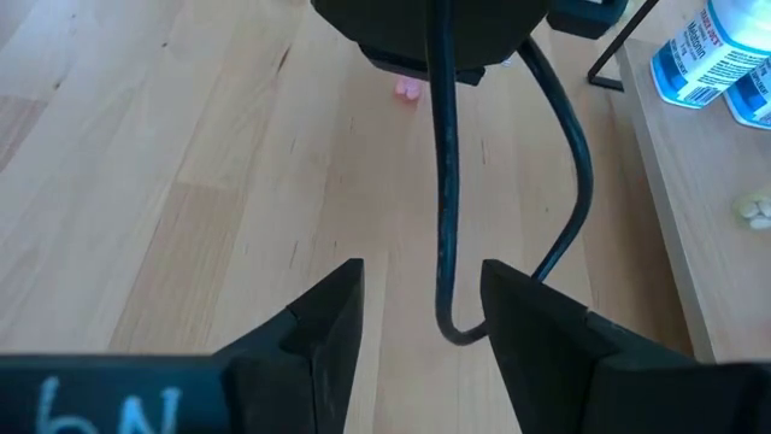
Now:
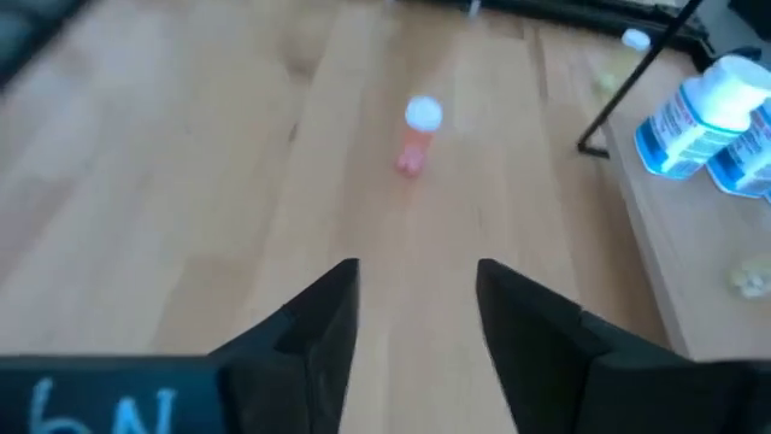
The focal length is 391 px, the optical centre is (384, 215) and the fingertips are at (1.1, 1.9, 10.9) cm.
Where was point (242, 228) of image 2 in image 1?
[229, 159]
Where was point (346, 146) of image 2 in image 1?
[340, 72]
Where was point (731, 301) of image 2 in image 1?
[739, 234]
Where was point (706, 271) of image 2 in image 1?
[716, 207]
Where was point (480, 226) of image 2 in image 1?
[484, 165]
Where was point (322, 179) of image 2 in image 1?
[315, 107]
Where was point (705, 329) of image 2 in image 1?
[712, 271]
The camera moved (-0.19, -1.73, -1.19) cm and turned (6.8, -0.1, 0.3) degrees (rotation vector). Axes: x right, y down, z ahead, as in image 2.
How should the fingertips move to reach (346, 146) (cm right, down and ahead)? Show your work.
In image 1: (340, 72)
Lens distortion: small
Without the rotation = (340, 72) rotated by (-6.8, 0.1, -0.3) degrees = (342, 123)
Parallax in y = 123 - 146 = -23 px
Pixels from centre = 123 - 215 = -92 px
Depth = (focal length · move down - pixels from centre · move ahead) / parallax = (391 · (-1.73) - (-92) · (-1.19)) / (-23) = (-676.43 - 109.48) / (-23) = -785.91 / (-23) = 34.2 cm
Right of the camera = (x - centre x) · depth / focal length = (346 - 384) · 34.2 / 391 = -3.3 cm
Down from the camera = (y - centre y) · depth / focal length = (146 - 215) · 34.2 / 391 = -6.0 cm
Offset = (right, down, depth) - fingertips = (-3.3, -6.0, 34.2) - (1.1, 1.9, 10.9) = (-4.4, -7.9, 23.3) cm
Between the fingers? no
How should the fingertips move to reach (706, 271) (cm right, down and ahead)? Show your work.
In image 1: (716, 207)
Lens distortion: small, but the shift is too small to rely on once the turn is undone
Depth by eye ≈ 26.4 cm
Right of the camera ≈ 22.1 cm
Down from the camera ≈ 3.9 cm
Offset = (right, down, depth) - fingertips = (22.1, 3.9, 26.4) - (1.1, 1.9, 10.9) = (21.0, 2.0, 15.5) cm
Between the fingers? no
